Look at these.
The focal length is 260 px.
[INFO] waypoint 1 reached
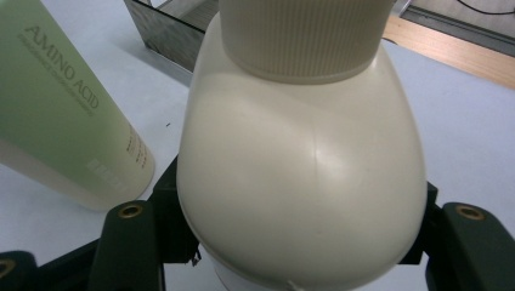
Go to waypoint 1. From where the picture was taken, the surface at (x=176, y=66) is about 33.5 centimetres away.
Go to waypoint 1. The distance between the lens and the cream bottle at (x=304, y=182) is 6.0 centimetres.
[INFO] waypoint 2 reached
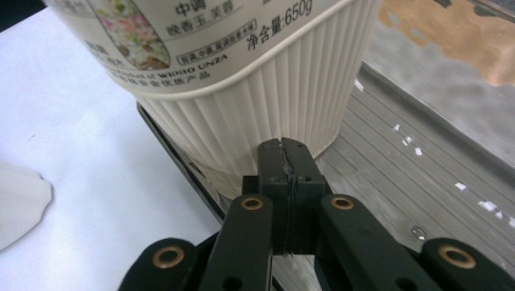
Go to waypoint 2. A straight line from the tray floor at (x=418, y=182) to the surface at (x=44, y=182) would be 25.2 centimetres long.
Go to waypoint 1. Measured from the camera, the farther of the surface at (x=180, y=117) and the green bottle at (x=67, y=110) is the surface at (x=180, y=117).
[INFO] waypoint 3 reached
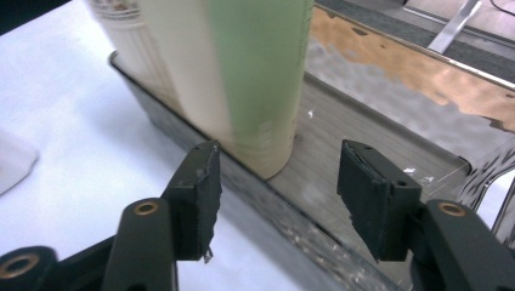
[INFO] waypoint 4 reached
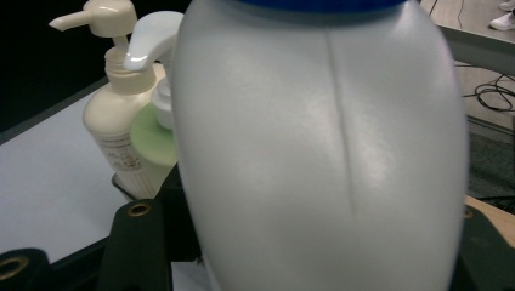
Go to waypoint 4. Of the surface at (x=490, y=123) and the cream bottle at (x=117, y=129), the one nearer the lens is the cream bottle at (x=117, y=129).
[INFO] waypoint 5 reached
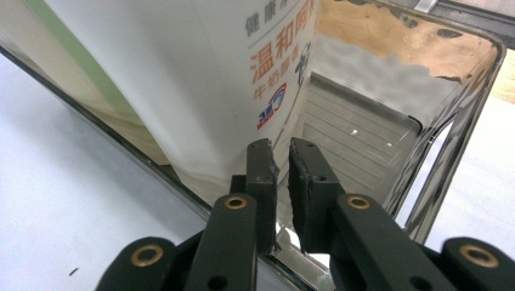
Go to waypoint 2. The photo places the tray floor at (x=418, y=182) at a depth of 16.4 centimetres.
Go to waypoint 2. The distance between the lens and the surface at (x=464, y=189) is 15.9 centimetres.
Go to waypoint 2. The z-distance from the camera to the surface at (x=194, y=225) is 16.8 centimetres.
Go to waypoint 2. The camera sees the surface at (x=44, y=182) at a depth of 18.5 centimetres.
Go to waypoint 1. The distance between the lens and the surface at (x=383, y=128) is 6.8 centimetres.
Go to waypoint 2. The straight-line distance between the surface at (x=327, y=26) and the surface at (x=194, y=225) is 13.9 centimetres.
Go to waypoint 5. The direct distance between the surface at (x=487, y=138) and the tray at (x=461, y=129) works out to 11.2 centimetres.
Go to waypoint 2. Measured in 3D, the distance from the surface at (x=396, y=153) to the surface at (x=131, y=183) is 18.2 centimetres.
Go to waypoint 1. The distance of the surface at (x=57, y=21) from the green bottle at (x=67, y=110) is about 34.5 centimetres.
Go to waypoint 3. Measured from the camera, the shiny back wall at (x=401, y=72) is 20.9 centimetres away.
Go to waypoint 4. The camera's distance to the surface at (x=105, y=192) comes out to 36.2 centimetres.
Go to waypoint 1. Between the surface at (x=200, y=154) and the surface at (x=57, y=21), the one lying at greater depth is the surface at (x=57, y=21).
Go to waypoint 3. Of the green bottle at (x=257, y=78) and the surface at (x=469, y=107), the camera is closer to the green bottle at (x=257, y=78).
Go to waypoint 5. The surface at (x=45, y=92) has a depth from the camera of 23.7 centimetres.
